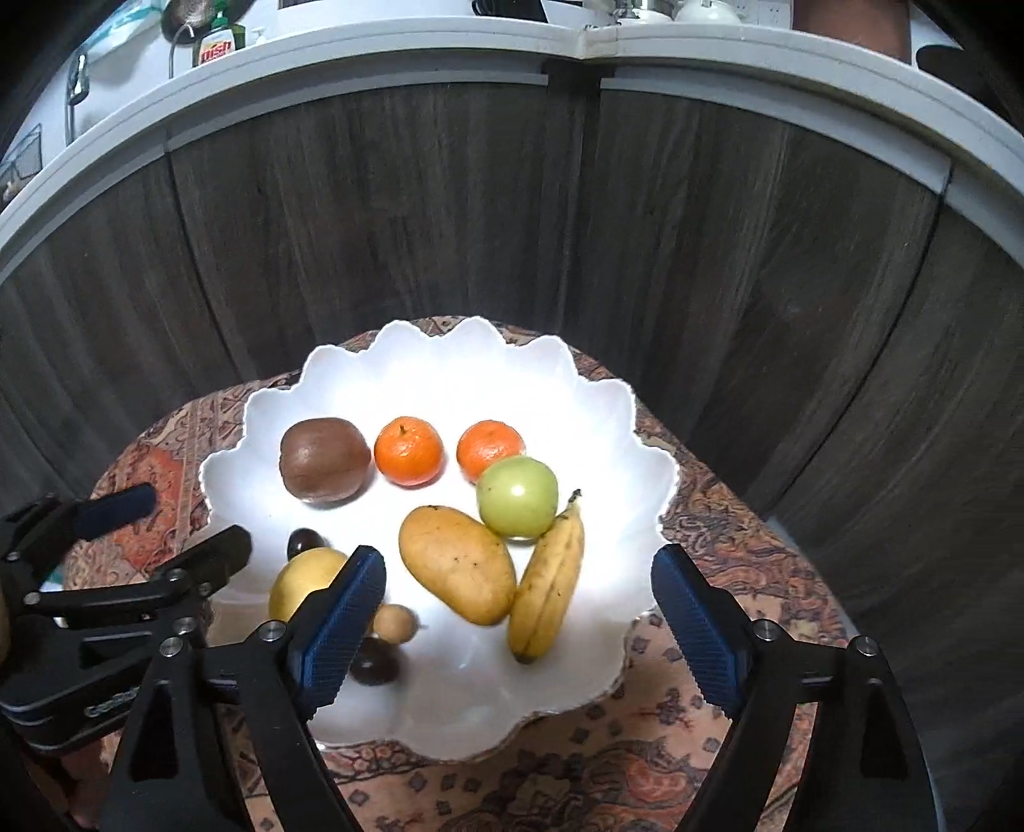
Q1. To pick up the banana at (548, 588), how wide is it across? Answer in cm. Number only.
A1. 2.8

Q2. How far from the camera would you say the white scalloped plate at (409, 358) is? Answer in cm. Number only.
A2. 29.2

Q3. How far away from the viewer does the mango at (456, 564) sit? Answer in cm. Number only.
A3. 19.5

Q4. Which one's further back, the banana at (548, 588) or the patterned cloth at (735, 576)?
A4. patterned cloth

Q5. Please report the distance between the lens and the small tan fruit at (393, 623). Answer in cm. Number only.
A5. 18.7

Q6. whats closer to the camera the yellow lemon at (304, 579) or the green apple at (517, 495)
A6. yellow lemon

